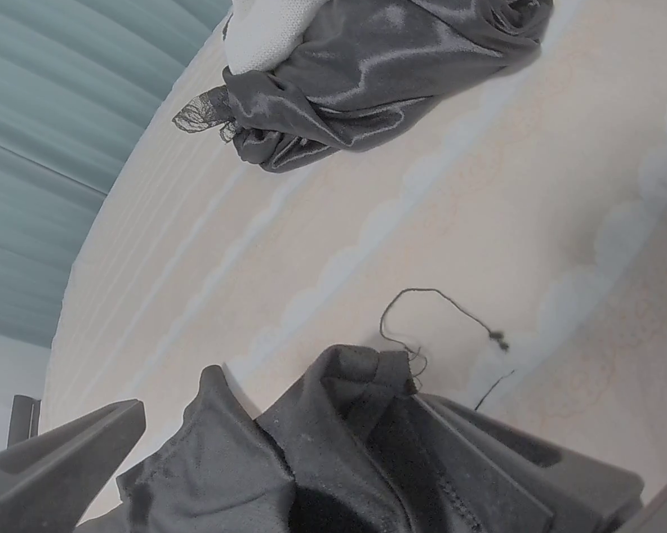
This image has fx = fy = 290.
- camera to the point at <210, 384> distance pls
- Close to 6.0 in.
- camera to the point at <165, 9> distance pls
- Close to 33.3 in.
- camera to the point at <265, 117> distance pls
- Close to 6.6 in.
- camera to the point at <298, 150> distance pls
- Close to 7.2 in.
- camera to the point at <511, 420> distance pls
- Close to 3.2 in.
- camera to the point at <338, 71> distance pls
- Close to 5.5 in.
